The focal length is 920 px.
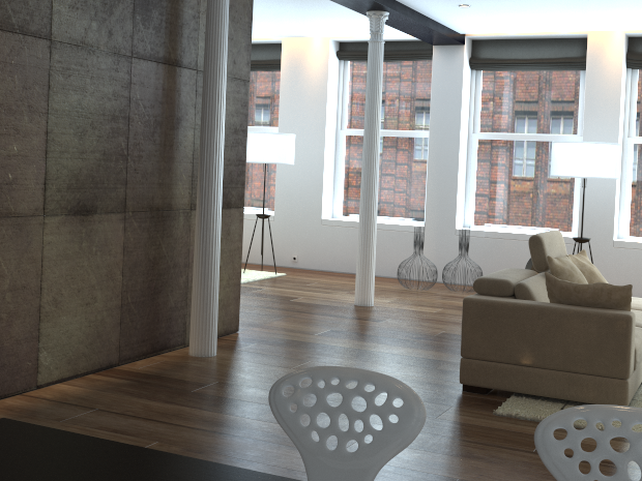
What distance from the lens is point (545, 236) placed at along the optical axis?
6616mm

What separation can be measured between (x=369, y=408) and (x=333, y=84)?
32.4 feet

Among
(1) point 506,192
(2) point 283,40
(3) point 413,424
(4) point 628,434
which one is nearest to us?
(4) point 628,434

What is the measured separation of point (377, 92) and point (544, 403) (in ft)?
14.0

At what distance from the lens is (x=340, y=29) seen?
1082 centimetres

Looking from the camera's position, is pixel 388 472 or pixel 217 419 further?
pixel 217 419

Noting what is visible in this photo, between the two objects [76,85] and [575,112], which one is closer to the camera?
[76,85]

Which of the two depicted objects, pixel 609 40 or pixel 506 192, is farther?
pixel 506 192

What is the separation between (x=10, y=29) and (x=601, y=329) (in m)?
3.72

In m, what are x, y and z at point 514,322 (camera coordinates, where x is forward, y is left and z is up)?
(5.59, -1.16, -0.49)

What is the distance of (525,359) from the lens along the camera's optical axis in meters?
5.57

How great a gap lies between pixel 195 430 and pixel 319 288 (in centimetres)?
564

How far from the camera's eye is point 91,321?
225 inches

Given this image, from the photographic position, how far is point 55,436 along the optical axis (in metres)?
2.07

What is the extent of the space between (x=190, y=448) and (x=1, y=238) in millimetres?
1593

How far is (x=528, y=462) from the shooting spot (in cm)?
442

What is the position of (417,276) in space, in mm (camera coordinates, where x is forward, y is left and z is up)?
(11359, -1191, -442)

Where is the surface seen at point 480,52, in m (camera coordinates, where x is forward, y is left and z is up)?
(11.14, -1.96, 2.31)

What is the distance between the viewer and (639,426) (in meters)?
5.08

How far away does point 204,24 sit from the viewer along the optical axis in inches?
259

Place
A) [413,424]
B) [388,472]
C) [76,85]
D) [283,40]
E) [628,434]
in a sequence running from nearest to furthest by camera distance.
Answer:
[628,434] → [413,424] → [388,472] → [76,85] → [283,40]

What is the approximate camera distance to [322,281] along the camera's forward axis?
10.8 meters

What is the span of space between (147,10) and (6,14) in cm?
127
